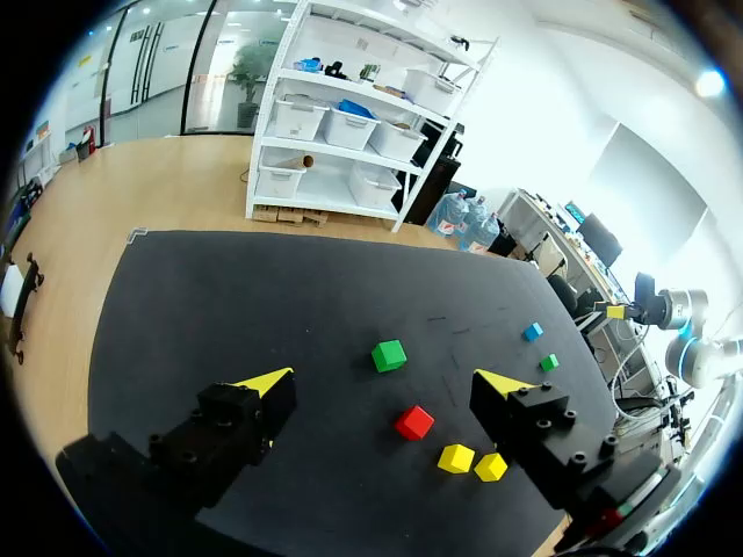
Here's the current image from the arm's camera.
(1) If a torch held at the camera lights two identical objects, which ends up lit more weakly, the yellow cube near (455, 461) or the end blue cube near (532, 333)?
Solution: the end blue cube
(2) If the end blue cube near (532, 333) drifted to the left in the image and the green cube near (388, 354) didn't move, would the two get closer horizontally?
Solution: yes
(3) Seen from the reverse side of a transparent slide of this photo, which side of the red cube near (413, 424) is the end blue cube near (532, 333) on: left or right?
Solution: left
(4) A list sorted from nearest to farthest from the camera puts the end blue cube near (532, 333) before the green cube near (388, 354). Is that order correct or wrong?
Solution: wrong
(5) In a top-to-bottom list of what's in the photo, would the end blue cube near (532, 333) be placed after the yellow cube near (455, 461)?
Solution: no
